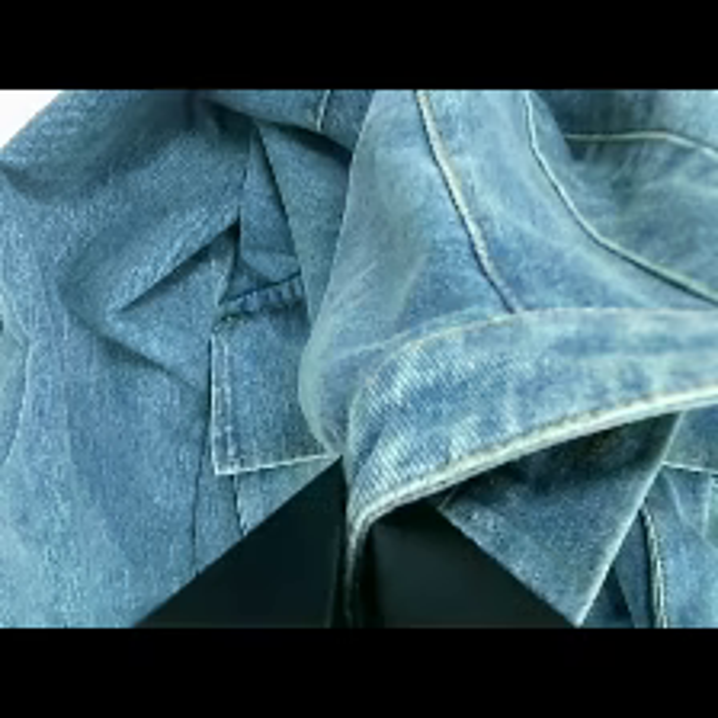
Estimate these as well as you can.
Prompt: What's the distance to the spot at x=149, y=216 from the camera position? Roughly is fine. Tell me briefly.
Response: Close to 32cm.

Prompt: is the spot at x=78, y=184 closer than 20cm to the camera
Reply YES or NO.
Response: NO

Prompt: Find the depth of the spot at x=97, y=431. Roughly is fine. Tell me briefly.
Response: Looks like 35cm.

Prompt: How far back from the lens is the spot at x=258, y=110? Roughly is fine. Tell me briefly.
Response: Roughly 30cm from the viewpoint.

